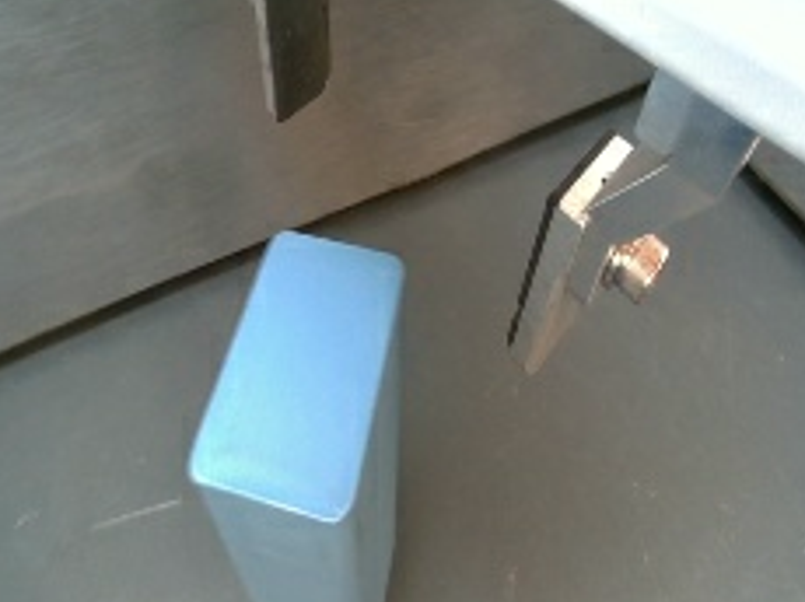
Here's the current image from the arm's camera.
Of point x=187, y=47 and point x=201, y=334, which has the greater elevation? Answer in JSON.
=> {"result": "point x=187, y=47"}
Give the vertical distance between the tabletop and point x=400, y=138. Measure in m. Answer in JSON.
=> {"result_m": 0.019}
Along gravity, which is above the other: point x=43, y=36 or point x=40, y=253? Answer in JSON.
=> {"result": "point x=43, y=36"}
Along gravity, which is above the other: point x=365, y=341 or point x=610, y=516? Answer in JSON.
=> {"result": "point x=365, y=341"}
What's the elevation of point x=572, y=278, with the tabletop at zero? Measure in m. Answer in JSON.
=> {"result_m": 0.094}
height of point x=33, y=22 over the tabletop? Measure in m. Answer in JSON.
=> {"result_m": 0.072}
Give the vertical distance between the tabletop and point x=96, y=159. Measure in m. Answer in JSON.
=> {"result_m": 0.041}
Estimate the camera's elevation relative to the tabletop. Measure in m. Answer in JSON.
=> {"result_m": 0.176}
